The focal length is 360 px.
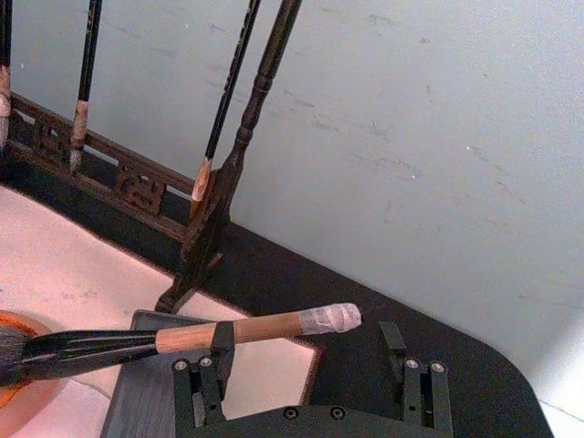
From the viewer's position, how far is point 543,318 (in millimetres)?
433

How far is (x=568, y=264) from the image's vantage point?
0.402 m

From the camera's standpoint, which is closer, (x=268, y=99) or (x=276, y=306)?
(x=276, y=306)

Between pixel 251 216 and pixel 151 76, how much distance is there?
0.731 feet

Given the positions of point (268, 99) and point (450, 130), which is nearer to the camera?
point (450, 130)

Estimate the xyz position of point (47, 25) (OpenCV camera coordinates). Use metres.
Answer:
(-0.322, -0.259, 0.474)

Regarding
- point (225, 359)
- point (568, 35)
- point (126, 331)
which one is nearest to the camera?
point (225, 359)

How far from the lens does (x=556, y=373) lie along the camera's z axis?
454 millimetres

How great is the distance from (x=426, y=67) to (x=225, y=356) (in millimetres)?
354

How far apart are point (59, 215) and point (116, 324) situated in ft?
0.506

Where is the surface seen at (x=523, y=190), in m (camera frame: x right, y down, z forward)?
(0.254, -0.032, 0.388)

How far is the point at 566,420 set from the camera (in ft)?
1.536

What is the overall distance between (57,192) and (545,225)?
1.779 ft

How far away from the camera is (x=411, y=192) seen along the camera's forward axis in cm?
42.2

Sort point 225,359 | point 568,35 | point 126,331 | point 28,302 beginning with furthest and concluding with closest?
point 568,35, point 28,302, point 126,331, point 225,359

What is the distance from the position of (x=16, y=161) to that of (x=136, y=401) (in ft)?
1.184

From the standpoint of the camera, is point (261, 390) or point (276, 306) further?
point (276, 306)

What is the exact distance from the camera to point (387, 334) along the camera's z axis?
15.4cm

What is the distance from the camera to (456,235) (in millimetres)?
425

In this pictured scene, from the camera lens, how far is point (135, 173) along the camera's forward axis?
0.319 metres

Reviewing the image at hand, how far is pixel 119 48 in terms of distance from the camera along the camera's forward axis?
1.507ft

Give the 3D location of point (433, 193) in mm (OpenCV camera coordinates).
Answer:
(167, -30, 415)

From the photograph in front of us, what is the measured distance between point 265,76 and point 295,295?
0.239m
